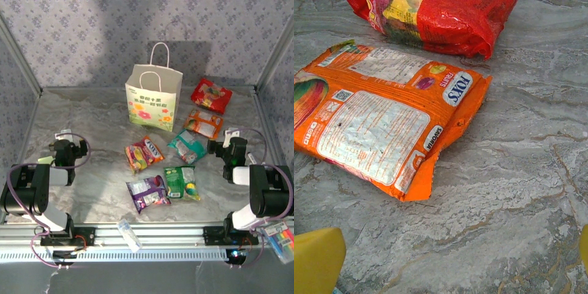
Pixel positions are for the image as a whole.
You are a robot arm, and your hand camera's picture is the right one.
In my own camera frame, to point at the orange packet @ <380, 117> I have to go up.
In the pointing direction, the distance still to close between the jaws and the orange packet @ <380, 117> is 9 centimetres.
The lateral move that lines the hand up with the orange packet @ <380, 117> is 6 centimetres left.
